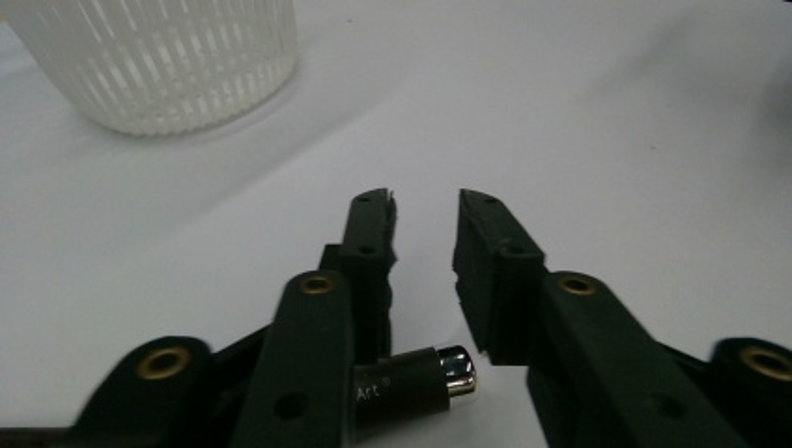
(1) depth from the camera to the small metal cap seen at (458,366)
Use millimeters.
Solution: It's 118 millimeters away.
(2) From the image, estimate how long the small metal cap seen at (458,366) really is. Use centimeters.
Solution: I make the small metal cap seen at (458,366) about 1.4 centimeters.
